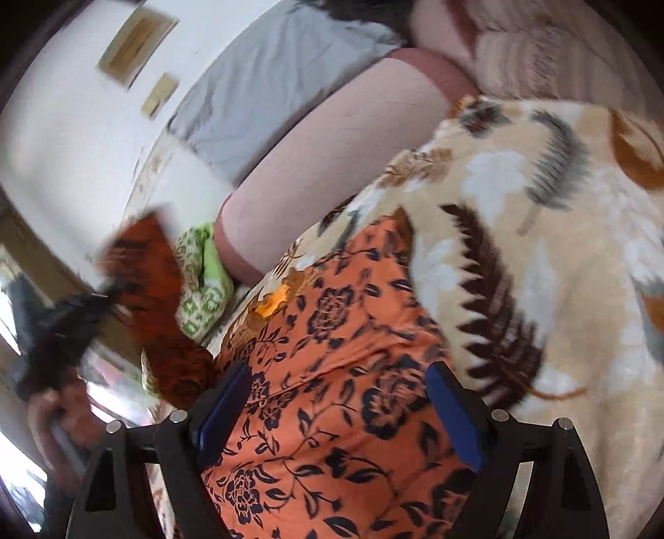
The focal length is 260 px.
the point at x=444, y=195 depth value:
28.4 centimeters
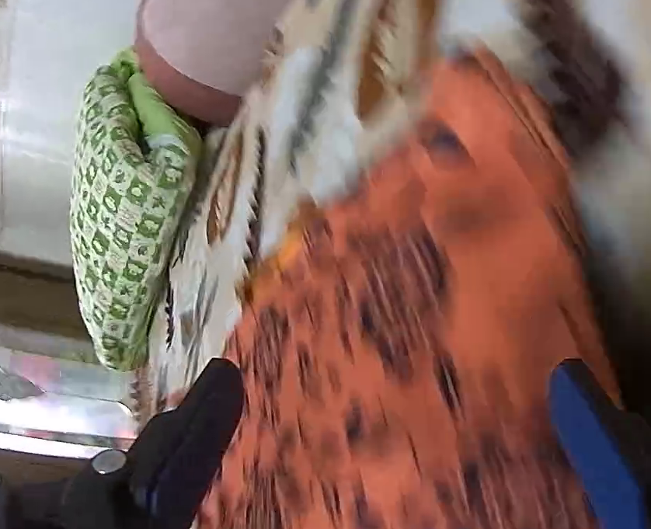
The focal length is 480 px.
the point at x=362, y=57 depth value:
36.2 centimeters
